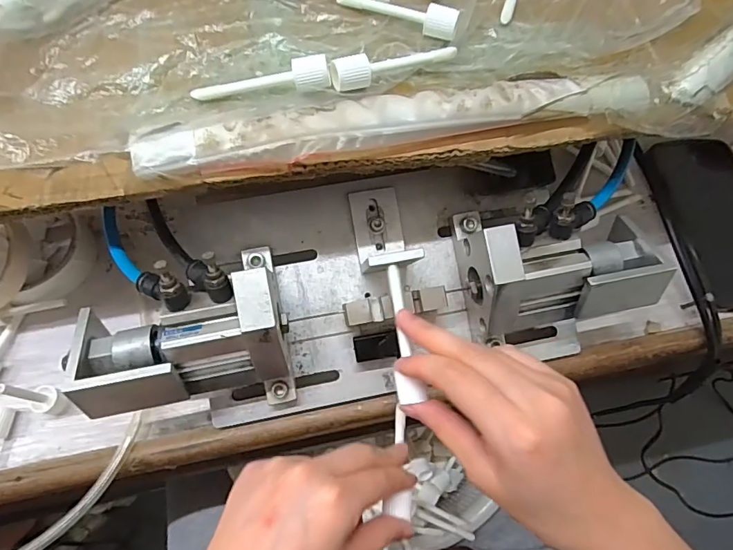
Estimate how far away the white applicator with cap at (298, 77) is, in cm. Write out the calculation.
Opposite edges: (190, 95), (328, 70)
Real size: about 8.3 cm
Size in pixels = sqrt((328 - 190)^2 + (95 - 70)^2) = 140 px
Focal length: about 470 px
Distance from the camera = focal length * real size / size in pixels = 470 * 8.3 / 140 = 27.9 cm
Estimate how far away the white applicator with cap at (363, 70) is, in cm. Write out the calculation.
Opposite edges: (330, 77), (456, 51)
Real size: about 7.7 cm
Size in pixels = sqrt((456 - 330)^2 + (77 - 51)^2) = 129 px
Distance from the camera = focal length * real size / size in pixels = 470 * 7.7 / 129 = 28.1 cm
